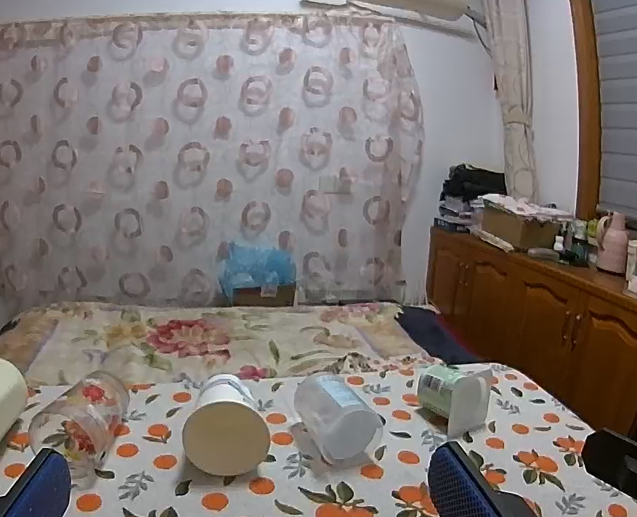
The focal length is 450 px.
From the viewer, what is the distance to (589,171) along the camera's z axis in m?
1.830

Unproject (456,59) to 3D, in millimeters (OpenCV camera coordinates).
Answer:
(839, -1187, 2375)

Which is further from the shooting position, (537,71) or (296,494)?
(537,71)

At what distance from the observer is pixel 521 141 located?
2.134 m

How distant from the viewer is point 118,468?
1.047ft

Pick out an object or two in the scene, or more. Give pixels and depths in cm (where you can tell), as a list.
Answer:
- flowered quilt (223, 339): 130.6 cm
- white paper cup (226, 437): 32.5 cm
- flowered glass (79, 424)
- square-based white cup (455, 397): 40.8 cm
- clear plastic cup (335, 417)

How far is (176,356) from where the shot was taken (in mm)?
1170

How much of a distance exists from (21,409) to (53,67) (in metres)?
2.128

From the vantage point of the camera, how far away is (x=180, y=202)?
7.021ft

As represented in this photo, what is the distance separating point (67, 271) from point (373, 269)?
1610 mm

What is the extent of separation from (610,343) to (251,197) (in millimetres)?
1741

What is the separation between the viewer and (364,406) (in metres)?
0.362

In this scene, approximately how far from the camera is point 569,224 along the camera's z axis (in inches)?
73.23

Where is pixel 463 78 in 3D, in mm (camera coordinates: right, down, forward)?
(872, -1072, 2401)

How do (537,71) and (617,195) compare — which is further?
(537,71)

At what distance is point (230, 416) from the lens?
1.066 ft

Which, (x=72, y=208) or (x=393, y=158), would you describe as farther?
(x=393, y=158)

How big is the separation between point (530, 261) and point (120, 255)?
190.1cm
